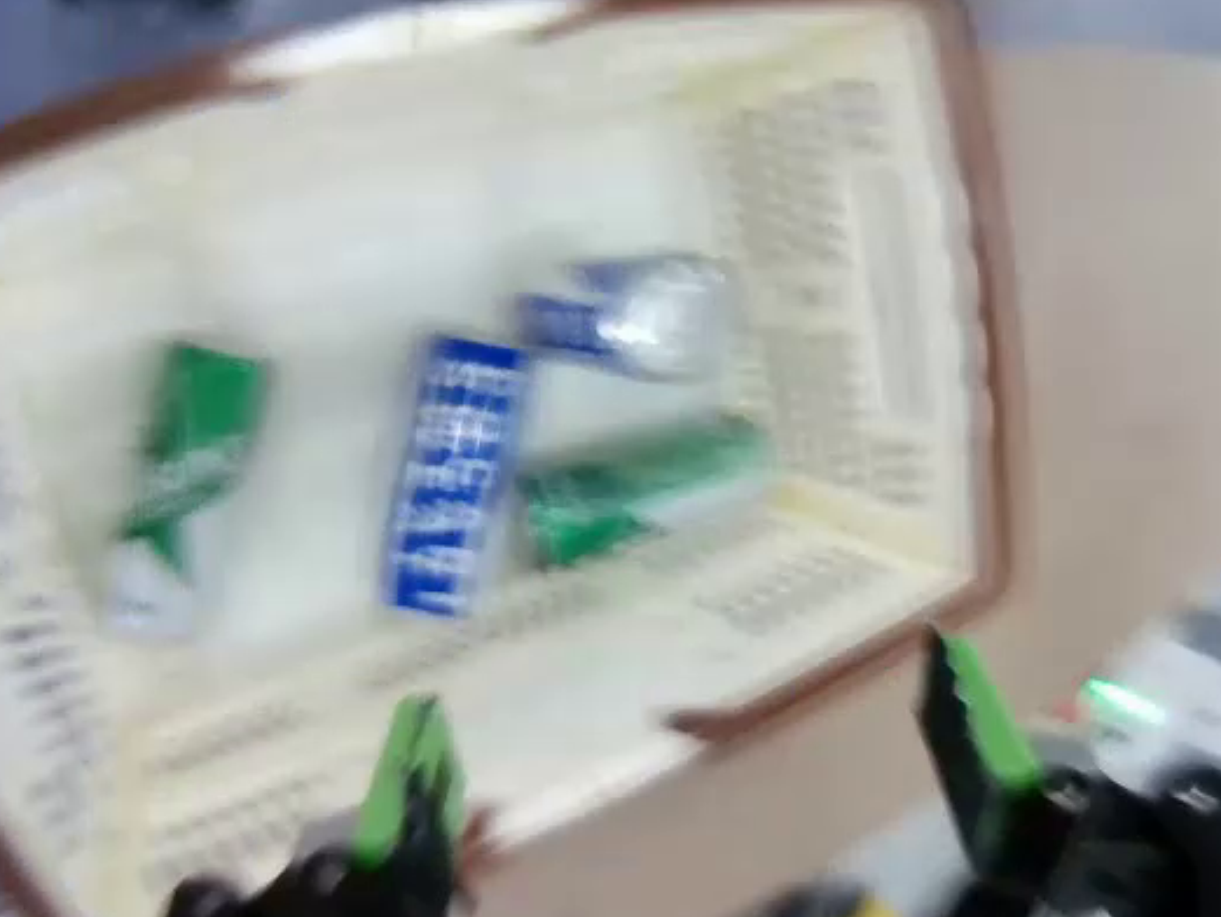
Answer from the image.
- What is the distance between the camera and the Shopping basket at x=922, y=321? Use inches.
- ~12.6 inches
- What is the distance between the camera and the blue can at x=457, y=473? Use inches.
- ~15.2 inches
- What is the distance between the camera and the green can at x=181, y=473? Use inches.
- ~13.5 inches
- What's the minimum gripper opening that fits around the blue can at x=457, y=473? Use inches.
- ~2.0 inches
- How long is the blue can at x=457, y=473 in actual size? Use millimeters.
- ~133 millimeters
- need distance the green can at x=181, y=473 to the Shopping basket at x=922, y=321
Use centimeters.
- ~32.4 centimeters
